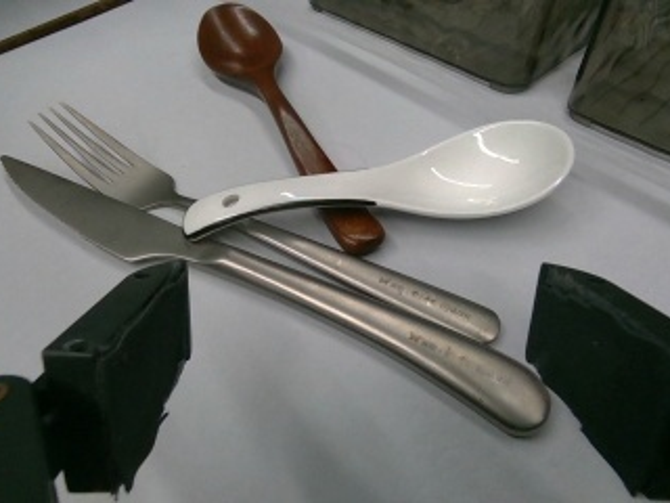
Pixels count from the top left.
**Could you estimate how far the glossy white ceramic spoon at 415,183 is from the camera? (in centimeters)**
Approx. 16.0 cm

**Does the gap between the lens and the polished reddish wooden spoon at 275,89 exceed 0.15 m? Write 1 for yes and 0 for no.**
1

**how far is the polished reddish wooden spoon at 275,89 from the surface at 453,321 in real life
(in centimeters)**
Approx. 13.1 cm

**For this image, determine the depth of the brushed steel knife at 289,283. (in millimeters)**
Approx. 145 mm

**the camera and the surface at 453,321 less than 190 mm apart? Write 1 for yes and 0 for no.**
1

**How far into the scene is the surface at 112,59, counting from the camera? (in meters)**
Approx. 0.258 m

